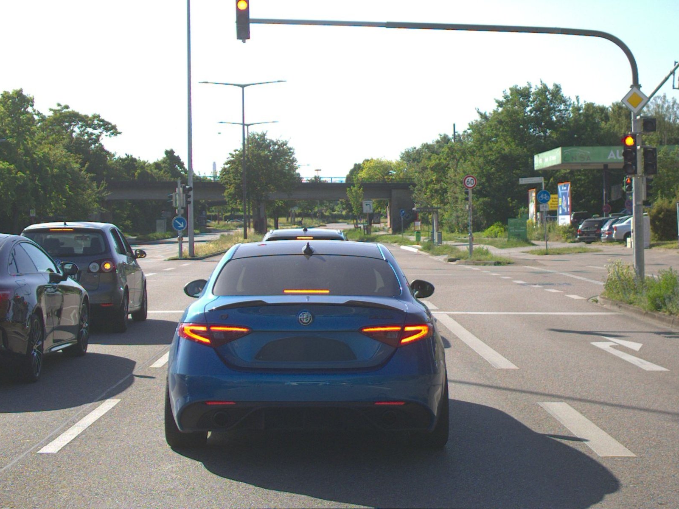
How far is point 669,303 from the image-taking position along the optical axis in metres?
24.1

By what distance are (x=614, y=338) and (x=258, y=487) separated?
483 inches

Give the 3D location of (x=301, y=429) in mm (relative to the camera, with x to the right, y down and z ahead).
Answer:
(-238, 1077, 9039)

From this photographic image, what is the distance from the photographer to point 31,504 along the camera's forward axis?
7.99 m

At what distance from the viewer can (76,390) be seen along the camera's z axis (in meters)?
13.6

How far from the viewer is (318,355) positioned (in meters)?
9.06

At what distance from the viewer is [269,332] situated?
29.6ft

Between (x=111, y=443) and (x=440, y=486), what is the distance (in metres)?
2.75

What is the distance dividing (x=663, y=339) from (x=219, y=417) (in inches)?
481

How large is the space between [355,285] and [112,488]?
2124 millimetres

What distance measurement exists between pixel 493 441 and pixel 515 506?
232 cm

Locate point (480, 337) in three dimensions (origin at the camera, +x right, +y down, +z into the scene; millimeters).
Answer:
(1939, 1133, 19985)

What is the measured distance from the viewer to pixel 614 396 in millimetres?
13354

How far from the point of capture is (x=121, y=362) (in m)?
16.1

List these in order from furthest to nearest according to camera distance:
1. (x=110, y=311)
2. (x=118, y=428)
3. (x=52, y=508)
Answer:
(x=110, y=311) > (x=118, y=428) > (x=52, y=508)

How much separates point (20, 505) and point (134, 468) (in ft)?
4.16

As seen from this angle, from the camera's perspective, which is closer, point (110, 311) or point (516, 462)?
point (516, 462)

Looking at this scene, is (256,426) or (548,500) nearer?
(548,500)

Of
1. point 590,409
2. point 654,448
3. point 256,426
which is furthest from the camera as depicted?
point 590,409

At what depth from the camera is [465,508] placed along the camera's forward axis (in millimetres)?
8146

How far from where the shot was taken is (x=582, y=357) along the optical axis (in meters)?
17.3

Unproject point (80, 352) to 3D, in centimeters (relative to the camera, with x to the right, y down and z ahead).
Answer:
(-298, 112, 1678)

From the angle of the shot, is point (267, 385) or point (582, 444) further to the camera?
point (582, 444)
